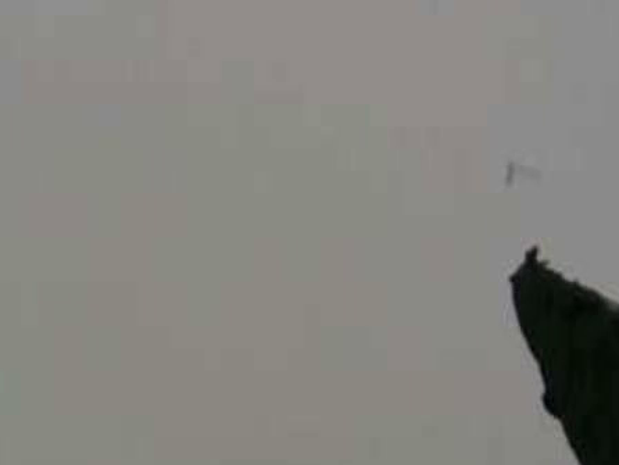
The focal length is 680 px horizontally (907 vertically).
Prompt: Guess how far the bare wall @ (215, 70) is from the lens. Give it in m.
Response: That's 0.492 meters.

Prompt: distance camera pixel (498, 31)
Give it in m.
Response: 0.488 meters, roughly.

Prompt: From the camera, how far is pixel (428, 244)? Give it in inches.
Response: 19.5 inches from the camera.

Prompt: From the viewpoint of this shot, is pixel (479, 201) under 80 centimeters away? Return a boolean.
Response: True

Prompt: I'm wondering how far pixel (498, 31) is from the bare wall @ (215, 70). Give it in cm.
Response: It's about 19.2 centimeters.

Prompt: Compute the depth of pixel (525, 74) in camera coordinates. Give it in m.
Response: Approximately 0.490 meters.

